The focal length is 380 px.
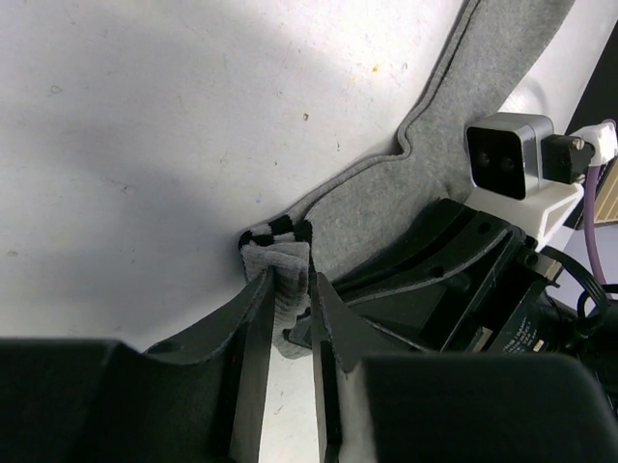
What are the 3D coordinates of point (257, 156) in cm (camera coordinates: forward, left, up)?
(15.0, 2.0, 3.1)

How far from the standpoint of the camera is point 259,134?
0.479 feet

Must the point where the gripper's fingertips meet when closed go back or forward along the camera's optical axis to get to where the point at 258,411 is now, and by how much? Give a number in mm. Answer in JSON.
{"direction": "back", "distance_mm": 51}

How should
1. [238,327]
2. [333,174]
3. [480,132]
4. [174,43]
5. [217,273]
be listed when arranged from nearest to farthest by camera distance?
[238,327], [174,43], [217,273], [333,174], [480,132]

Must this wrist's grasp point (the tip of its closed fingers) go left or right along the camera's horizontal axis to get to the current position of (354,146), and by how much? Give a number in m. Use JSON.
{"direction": "right", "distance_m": 0.029}

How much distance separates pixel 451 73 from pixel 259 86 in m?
0.12

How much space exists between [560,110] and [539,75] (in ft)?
0.26

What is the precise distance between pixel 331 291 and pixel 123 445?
3.40 inches

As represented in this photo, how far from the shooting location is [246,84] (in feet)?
0.44

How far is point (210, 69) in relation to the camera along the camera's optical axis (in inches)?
4.86

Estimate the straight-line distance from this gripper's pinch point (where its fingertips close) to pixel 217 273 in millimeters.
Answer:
34

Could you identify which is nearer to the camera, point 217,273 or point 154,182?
point 154,182

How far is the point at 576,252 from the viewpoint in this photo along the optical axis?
60.9 cm

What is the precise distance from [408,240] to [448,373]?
0.636ft

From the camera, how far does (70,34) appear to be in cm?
9.7

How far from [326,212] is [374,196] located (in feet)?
0.11

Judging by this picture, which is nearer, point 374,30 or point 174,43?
point 174,43

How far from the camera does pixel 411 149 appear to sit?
0.662 ft

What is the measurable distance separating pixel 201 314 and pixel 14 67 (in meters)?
0.11

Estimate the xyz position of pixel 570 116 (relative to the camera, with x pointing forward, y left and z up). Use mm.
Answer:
(363, -255, 115)

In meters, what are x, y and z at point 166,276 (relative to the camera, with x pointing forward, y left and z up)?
(0.145, 0.054, -0.016)

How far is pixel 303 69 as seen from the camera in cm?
14.7

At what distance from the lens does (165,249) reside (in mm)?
140

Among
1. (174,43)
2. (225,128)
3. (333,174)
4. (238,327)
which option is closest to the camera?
(238,327)

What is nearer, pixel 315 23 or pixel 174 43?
pixel 174 43

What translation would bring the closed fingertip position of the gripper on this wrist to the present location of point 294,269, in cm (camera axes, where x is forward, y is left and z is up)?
(0.4, 0.0, 0.3)

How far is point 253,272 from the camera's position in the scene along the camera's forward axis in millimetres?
160
